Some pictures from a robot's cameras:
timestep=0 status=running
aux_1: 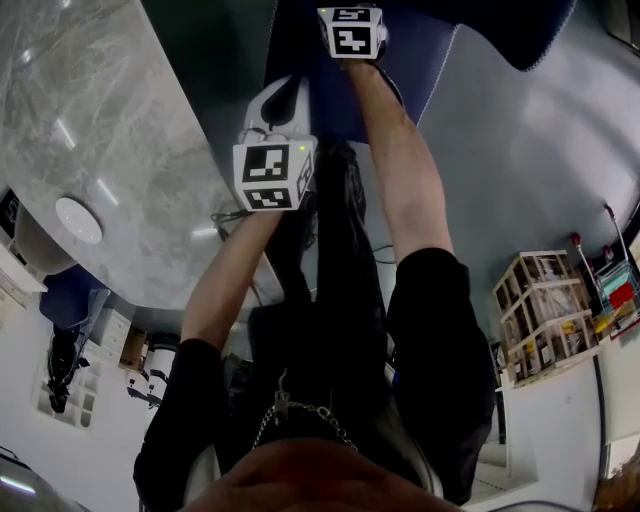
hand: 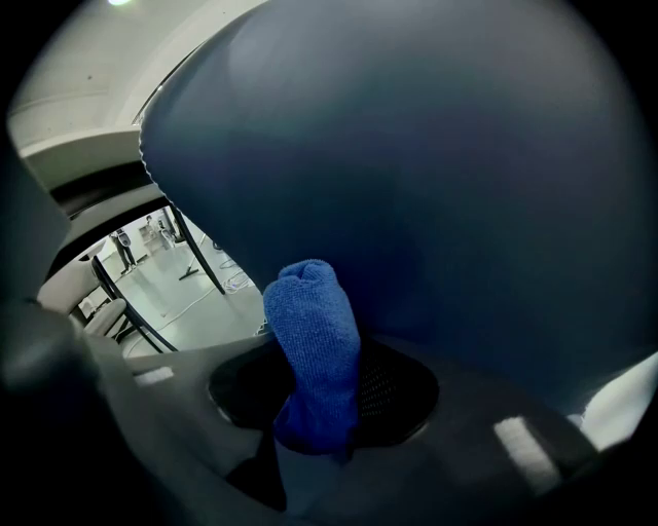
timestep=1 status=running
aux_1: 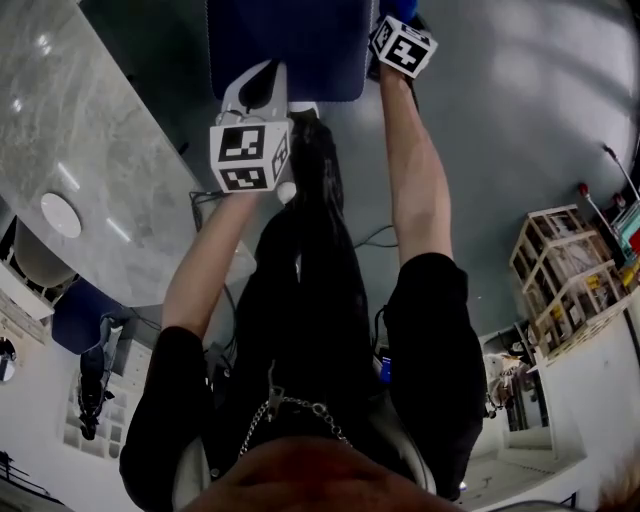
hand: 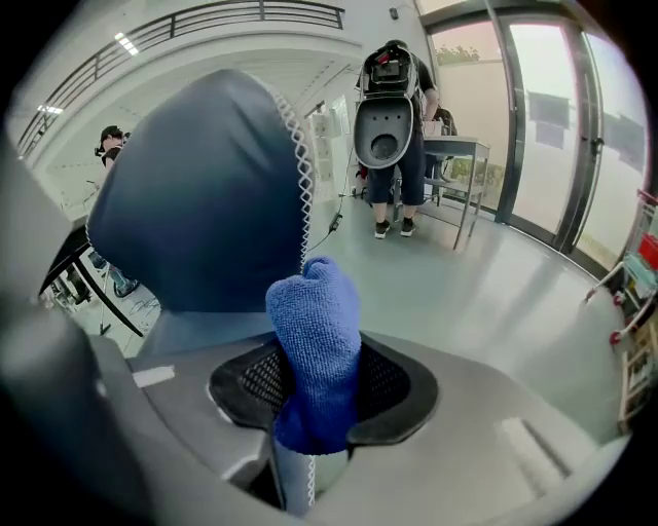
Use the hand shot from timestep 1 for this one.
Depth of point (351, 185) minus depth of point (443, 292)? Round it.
162 cm.
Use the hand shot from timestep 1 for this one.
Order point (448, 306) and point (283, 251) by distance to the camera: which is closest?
Point (283, 251) is closest.
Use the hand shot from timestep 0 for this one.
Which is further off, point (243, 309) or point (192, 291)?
My answer is point (192, 291).
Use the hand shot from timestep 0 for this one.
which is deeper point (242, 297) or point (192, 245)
It would be point (242, 297).
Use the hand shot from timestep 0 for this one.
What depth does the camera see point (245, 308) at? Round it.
85 cm from the camera.
